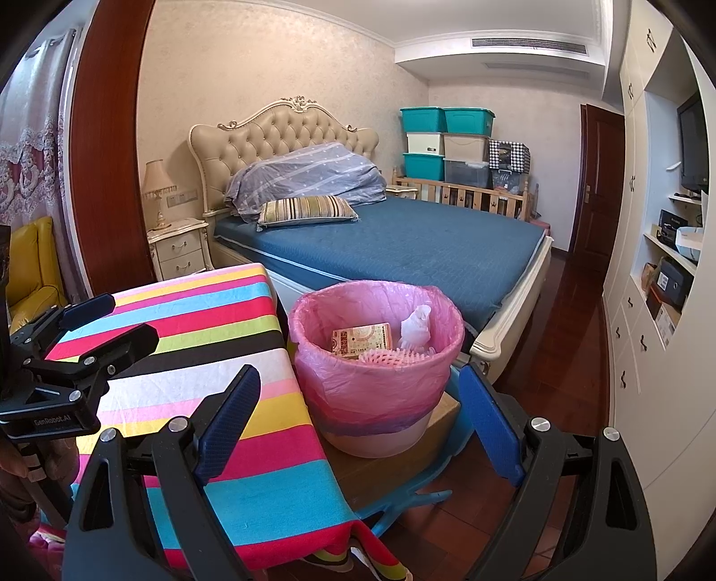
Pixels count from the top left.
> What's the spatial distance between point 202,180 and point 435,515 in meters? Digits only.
2.41
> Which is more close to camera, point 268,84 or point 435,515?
point 435,515
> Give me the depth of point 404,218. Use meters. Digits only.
1.63
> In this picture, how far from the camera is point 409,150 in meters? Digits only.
3.25
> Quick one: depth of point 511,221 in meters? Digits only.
1.77
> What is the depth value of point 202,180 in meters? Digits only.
1.74
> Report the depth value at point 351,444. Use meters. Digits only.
0.35
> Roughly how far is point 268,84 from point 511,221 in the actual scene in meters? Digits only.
2.36
